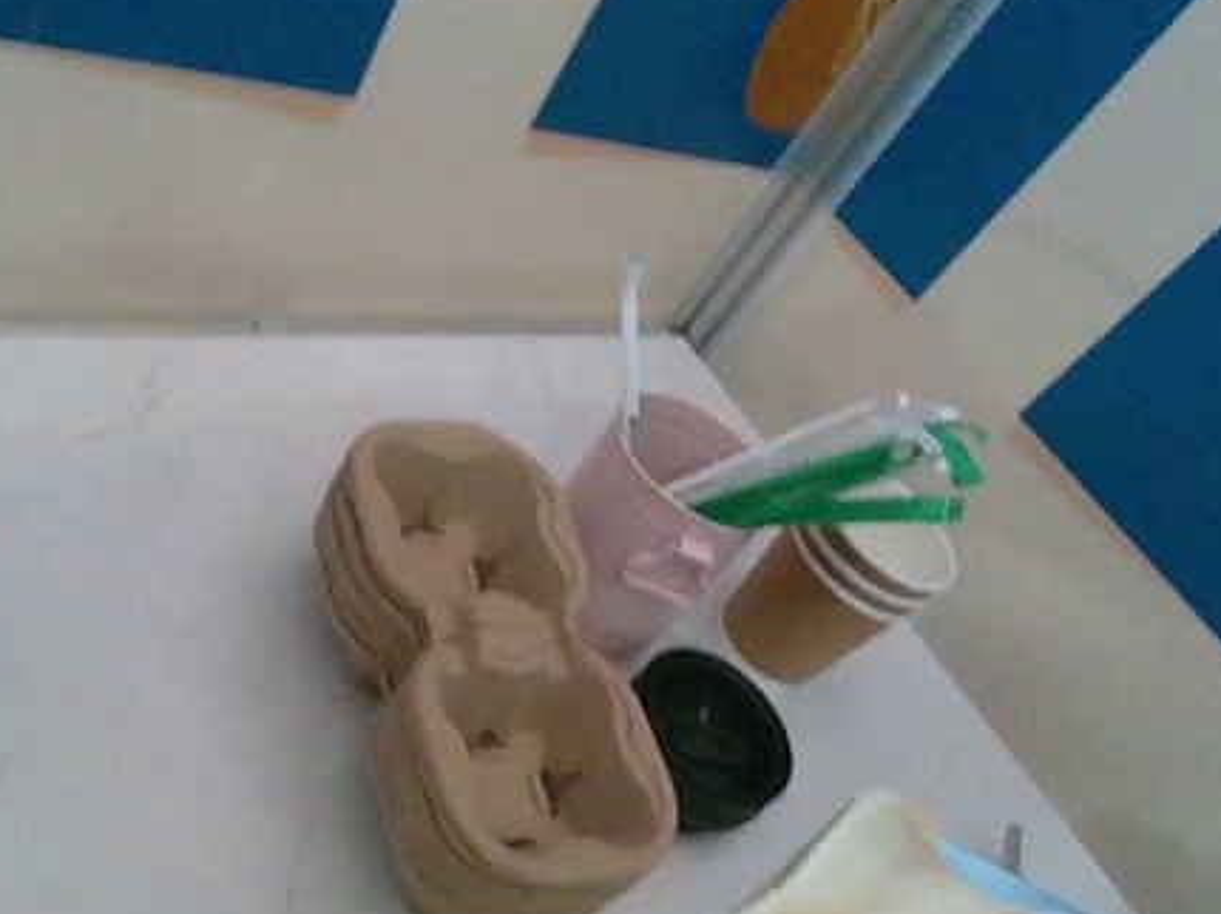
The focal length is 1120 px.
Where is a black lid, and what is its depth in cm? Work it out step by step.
Location: (714, 739)
Opposite edges: (688, 648), (747, 820)
Apparent span = sqrt((747 - 688)^2 + (820 - 648)^2) = 182 px
True span: about 9.1 cm
Depth = focal length * true span / apparent span = 1120 * 9.1 / 182 = 56.0 cm
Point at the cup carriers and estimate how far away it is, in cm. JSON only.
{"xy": [501, 759], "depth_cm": 46.2}
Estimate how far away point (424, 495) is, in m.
0.503
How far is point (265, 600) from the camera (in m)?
0.509
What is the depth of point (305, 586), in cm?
52.7
